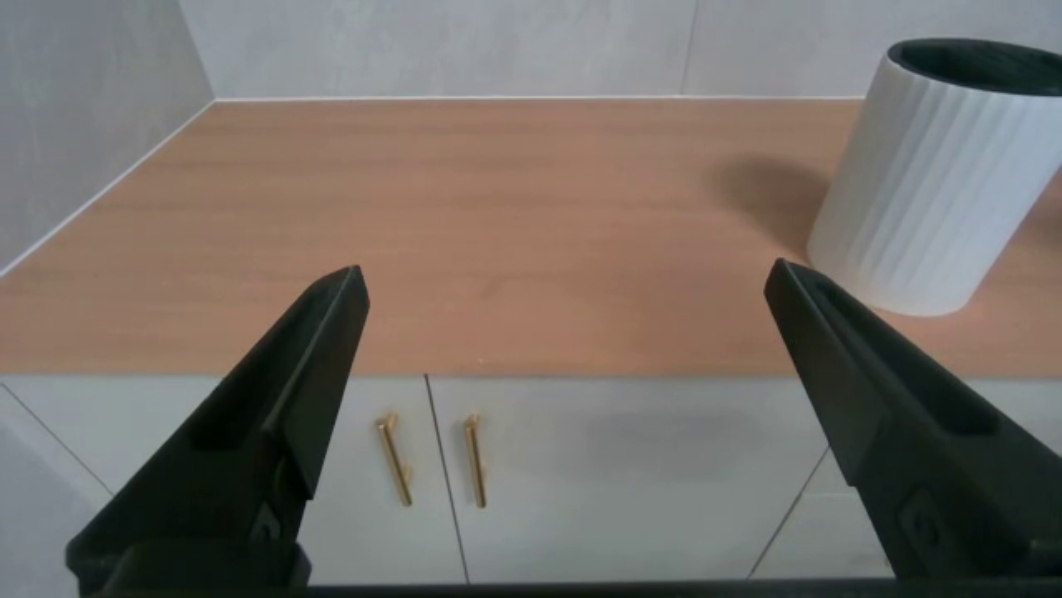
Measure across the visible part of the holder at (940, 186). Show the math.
Actual size: about 24.2 cm
Opposite edges: (890, 312), (999, 42)
Apparent size = sqrt((999 - 890)^2 + (312 - 42)^2) = 291 px
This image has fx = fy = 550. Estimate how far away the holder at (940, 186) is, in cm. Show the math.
Depth = focal length * actual size / apparent size = 550 * 24.2 / 291 = 45.7 cm
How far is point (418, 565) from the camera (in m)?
0.794
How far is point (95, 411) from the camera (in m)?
0.494
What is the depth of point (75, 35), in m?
0.632
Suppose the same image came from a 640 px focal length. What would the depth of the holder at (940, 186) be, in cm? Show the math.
Depth = focal length * actual size / apparent size = 640 * 24.2 / 291 = 53.2 cm
